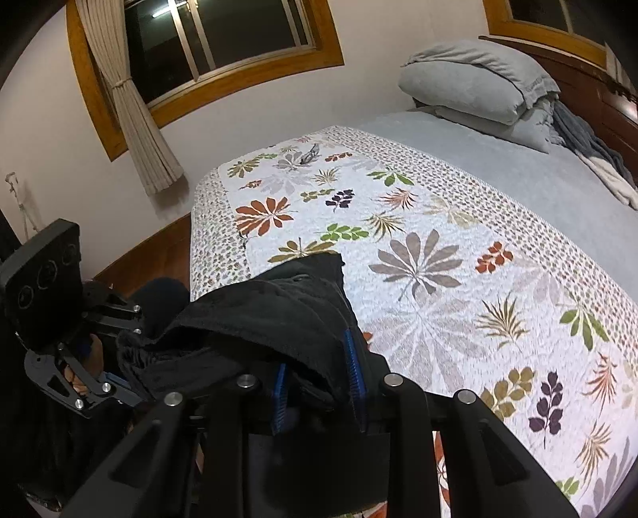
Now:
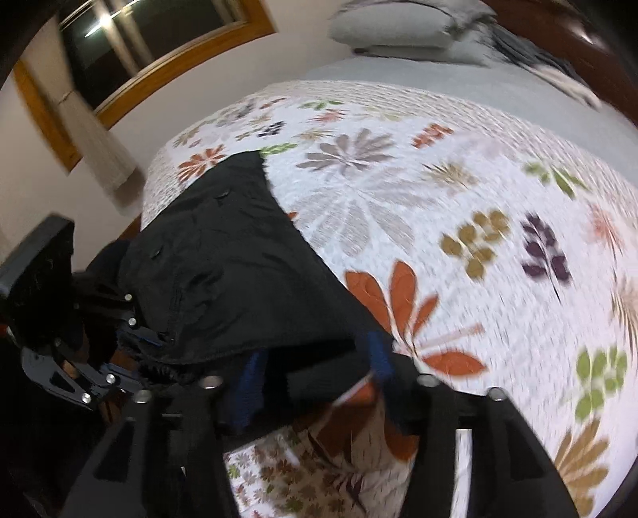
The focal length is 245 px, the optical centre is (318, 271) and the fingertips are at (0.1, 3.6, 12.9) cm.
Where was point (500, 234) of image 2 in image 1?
[523, 391]
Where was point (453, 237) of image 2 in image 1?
[490, 390]
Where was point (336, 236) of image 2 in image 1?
[404, 372]
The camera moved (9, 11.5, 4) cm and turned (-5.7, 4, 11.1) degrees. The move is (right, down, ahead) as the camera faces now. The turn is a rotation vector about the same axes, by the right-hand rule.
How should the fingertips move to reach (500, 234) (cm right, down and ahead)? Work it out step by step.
Same point in image 1: (523, 391)
Lens distortion: too large to triangulate
Estimated depth ≈ 19.0 cm
Right of the camera ≈ 17.9 cm
Down from the camera ≈ -3.7 cm
From the fingertips = (right, down, depth) − fingertips = (17.9, -3.7, 19.0) − (0.1, 3.6, 12.9) = (17.8, -7.3, 6.1) cm
Is that point where the fingertips would close? no
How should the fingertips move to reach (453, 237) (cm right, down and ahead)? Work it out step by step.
Same point in image 1: (490, 390)
Lens distortion: too large to triangulate
Estimated depth ≈ 20.8 cm
Right of the camera ≈ 13.0 cm
Down from the camera ≈ -3.3 cm
From the fingertips = (right, down, depth) − fingertips = (13.0, -3.3, 20.8) − (0.1, 3.6, 12.9) = (12.9, -6.9, 7.9) cm
Is that point where the fingertips would close? no
